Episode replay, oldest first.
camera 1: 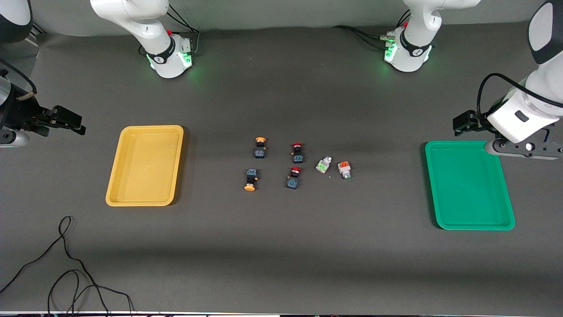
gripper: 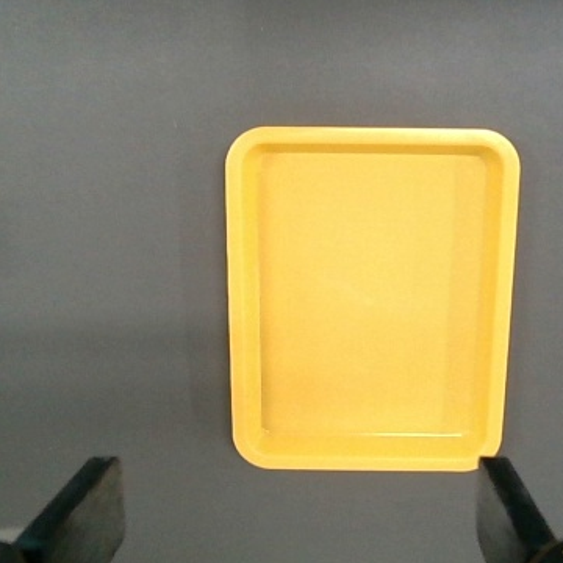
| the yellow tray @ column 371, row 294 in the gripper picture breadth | 269 mm |
